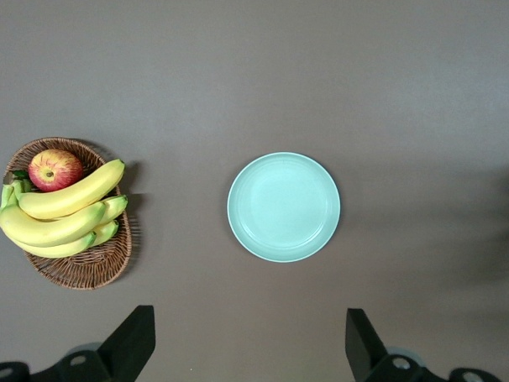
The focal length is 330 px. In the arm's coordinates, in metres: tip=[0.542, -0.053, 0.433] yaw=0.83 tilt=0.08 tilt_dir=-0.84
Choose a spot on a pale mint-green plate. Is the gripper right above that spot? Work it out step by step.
Pale mint-green plate: pixel (282, 198)
Going straight down, the gripper lands at: (267, 199)
Offset right in the image ≈ 0.027 m
Offset up in the image ≈ 0.002 m
Image right, in the arm's axes = (cos(yaw), sin(yaw)) = (cos(0.83), sin(0.83)) = (0.675, 0.738)
Image up, in the arm's axes = (-sin(yaw), cos(yaw)) = (-0.738, 0.675)
Move = offset right · image right + offset up · image up = 0.027 · (0.675, 0.738) + 0.002 · (-0.738, 0.675) = (0.017, 0.021) m
Goal = tip + move = (0.542, -0.053) + (0.017, 0.021) = (0.559, -0.032) m
Length of the move = √(0.017² + 0.021²) = 0.027 m
Lined up (within 0.02 m)? 0.027 ≥ 0.02, so no
